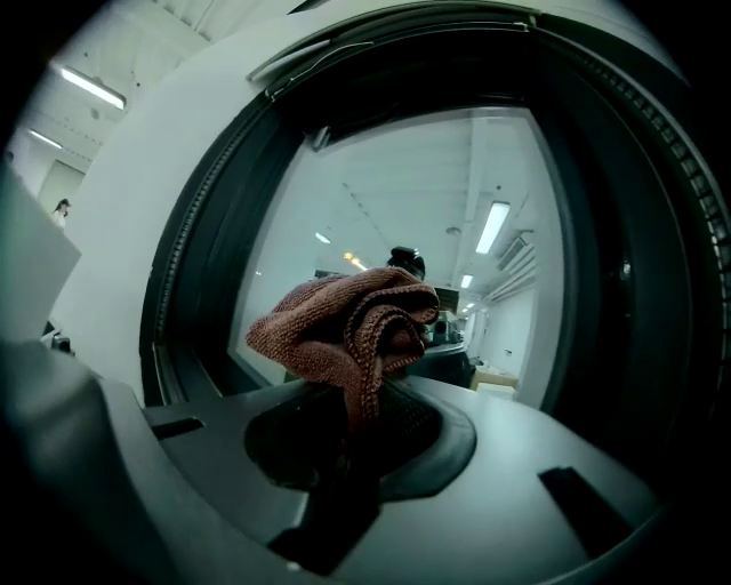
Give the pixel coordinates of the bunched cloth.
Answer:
[348, 325]

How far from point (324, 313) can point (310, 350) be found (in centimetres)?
1.9

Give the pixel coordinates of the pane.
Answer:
[458, 227]

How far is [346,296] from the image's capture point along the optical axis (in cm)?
8.5

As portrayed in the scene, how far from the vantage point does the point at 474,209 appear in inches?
68.70

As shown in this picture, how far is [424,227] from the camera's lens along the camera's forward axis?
8.807 feet

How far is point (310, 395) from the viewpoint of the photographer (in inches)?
2.54

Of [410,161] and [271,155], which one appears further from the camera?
[410,161]

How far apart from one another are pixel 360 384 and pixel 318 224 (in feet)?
2.245

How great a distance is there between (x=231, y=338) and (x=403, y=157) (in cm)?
209.6

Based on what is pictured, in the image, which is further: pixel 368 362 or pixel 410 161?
pixel 410 161

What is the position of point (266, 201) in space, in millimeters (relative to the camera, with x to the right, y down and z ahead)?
(-289, -254, 430)

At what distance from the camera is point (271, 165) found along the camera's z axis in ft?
1.338

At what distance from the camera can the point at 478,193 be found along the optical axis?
1.512 m

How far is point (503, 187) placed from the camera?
140.9cm

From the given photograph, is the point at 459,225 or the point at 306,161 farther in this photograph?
the point at 459,225

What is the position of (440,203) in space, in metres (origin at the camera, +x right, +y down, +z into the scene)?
(0.977, -1.127, 2.049)

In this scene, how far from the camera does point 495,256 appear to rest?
8.610ft

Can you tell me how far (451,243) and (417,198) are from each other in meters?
1.160
